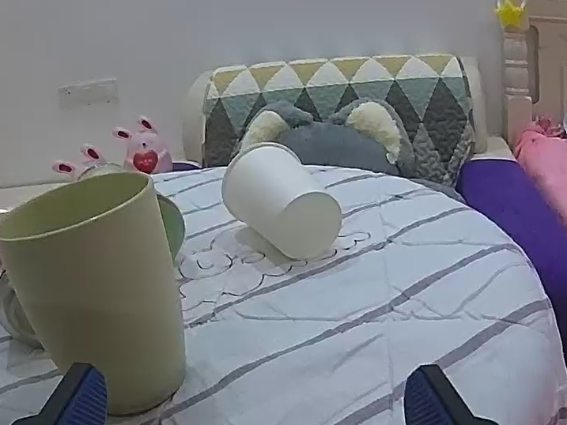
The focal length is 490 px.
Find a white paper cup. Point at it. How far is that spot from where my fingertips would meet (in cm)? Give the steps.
Where the fingertips would meet: pixel (257, 380), depth ~ 12.9 cm
White paper cup: pixel (272, 191), depth ~ 33.9 cm
Ahead = object depth - fingertip depth = 33.9 - 12.9 = 21.0 cm
Right of the fingertips ~ 1.2 cm
Down from the fingertips ~ -7.4 cm
Distance = sqrt(ahead**2 + right**2 + down**2) = sqrt(21.0**2 + 1.2**2 + (-7.4)**2) = 22.3 cm
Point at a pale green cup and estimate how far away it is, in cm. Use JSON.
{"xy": [88, 262], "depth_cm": 18.1}
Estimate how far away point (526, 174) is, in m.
0.87
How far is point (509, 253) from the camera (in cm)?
31.3
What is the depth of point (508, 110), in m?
1.09
